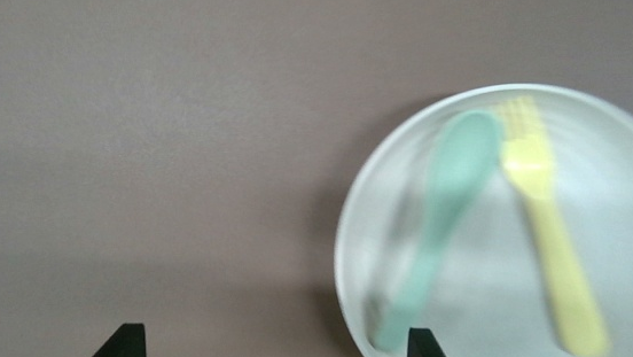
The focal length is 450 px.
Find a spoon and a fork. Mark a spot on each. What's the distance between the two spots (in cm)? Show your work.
Spoon: pixel (463, 163), depth ≈ 25.4 cm
Fork: pixel (526, 157), depth ≈ 26.1 cm
Gap in the image plane ≈ 4.1 cm
Depth gap = 26.1 - 25.4 = 0.7 cm
Distance = √(gap in the image plane² + depth gap²) = √(4.1² + 0.7²) = 4.2 cm
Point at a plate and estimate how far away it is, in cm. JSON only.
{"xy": [486, 311], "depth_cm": 27.3}
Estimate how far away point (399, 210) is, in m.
0.27
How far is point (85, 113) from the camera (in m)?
0.28
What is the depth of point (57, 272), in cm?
28.6
